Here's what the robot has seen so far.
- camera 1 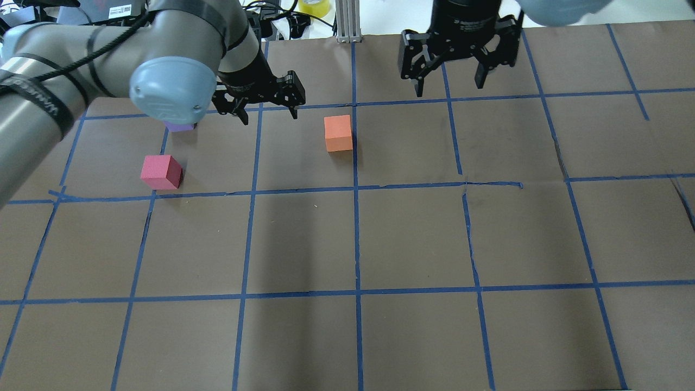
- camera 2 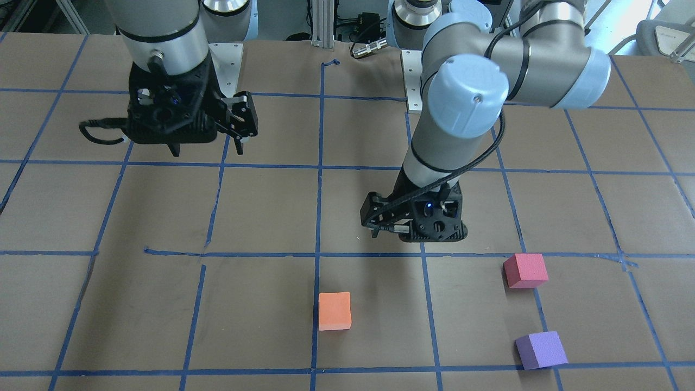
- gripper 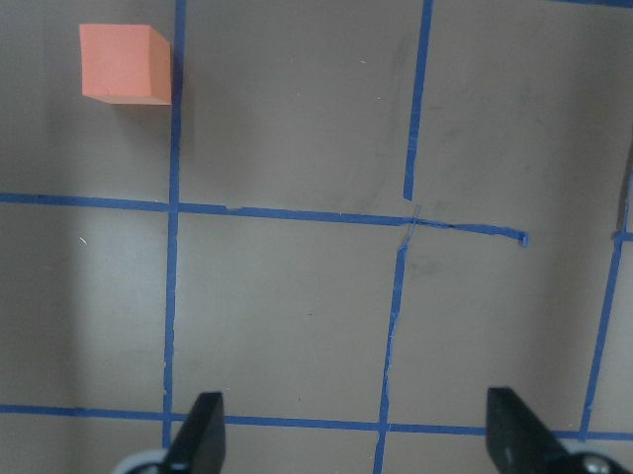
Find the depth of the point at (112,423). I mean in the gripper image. 51.7 centimeters
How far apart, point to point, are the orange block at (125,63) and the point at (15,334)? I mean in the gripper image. 31.9 centimeters
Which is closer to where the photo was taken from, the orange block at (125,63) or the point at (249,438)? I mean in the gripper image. The orange block at (125,63)
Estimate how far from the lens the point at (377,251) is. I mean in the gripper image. 49.4 centimeters
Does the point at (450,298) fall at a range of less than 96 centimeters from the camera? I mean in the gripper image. Yes
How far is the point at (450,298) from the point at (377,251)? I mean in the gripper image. 9.8 centimeters
